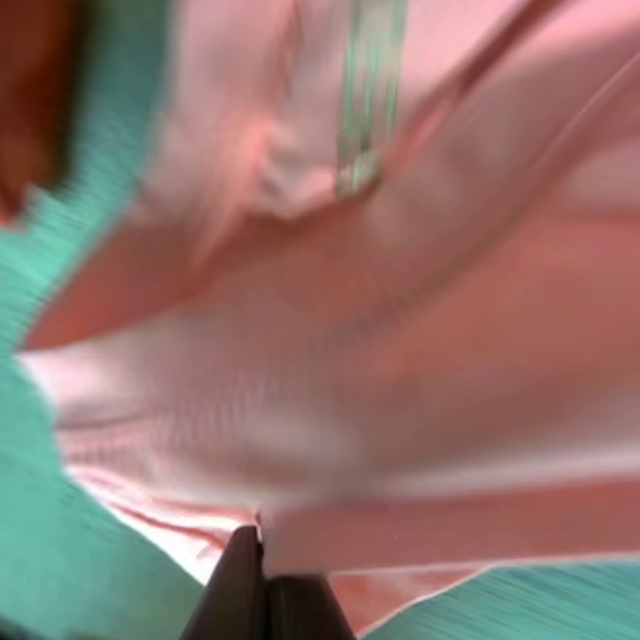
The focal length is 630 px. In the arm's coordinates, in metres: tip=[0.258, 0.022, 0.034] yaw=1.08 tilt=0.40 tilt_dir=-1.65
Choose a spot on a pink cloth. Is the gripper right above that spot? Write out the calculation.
Pink cloth: at (529, 357)
Going straight down, the gripper lands at: (354, 377)
Error right in the image ≈ 0.031 m
Error up in the image ≈ 0.016 m
Image right, in the arm's axes = (cos(yaw), sin(yaw)) = (cos(1.08), sin(1.08)) = (0.471, 0.882)
Image up, in the arm's axes = (-sin(yaw), cos(yaw)) = (-0.882, 0.471)
Move = error right × image right + error up × image up = 0.031 × (0.471, 0.882) + 0.016 × (-0.882, 0.471) = (0.000, 0.035) m
New position = tip + move = (0.258, 0.022) + (0.000, 0.035) = (0.258, 0.057) m
Length of the move = √(0.000² + 0.035²) = 0.035 m
Lined up (within 0.02 m)? 0.035 ≥ 0.02, so no
